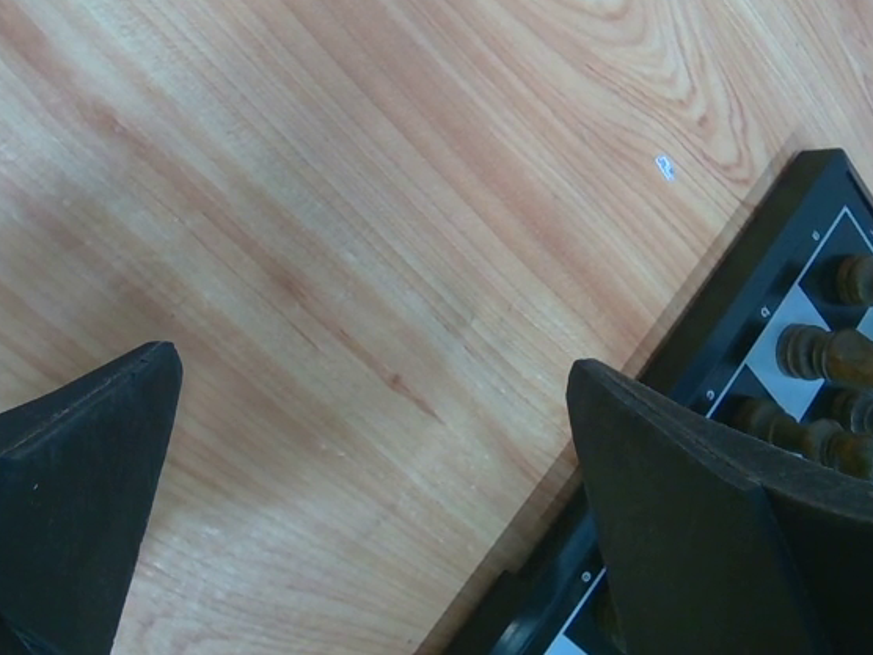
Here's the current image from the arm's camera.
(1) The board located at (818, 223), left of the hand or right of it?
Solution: With respect to the fingers, the board located at (818, 223) is located on the right.
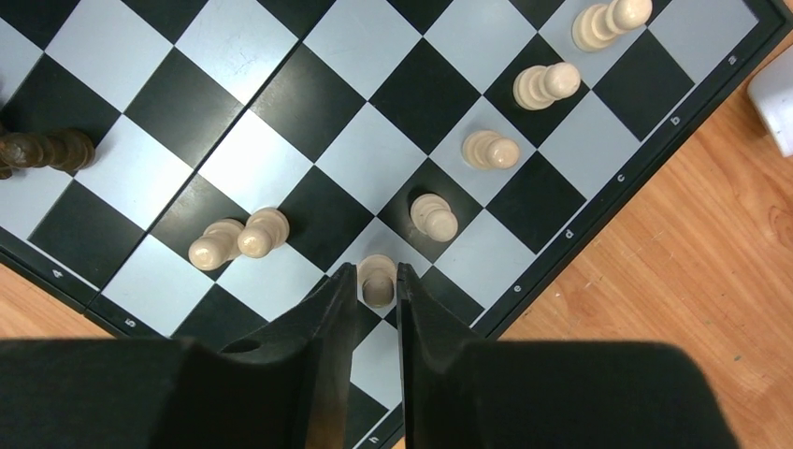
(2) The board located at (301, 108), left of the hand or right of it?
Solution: With respect to the fingers, the board located at (301, 108) is located on the left.
